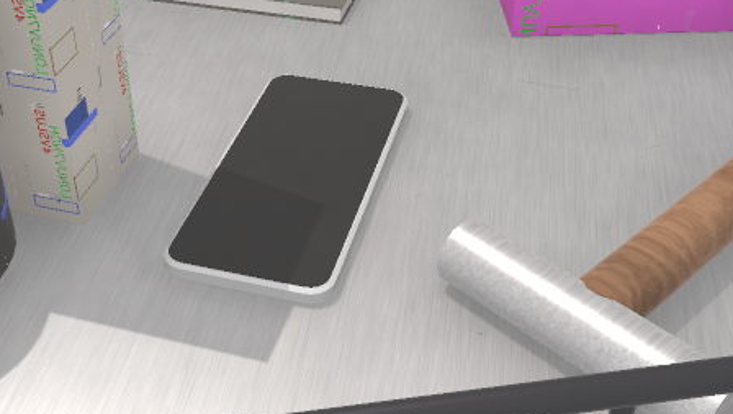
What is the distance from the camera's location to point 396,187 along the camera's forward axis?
46.0 cm

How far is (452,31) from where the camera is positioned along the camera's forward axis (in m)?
0.56

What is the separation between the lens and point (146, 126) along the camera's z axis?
1.619ft

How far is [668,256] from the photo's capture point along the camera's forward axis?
1.288ft

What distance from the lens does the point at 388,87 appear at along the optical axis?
52.2 centimetres
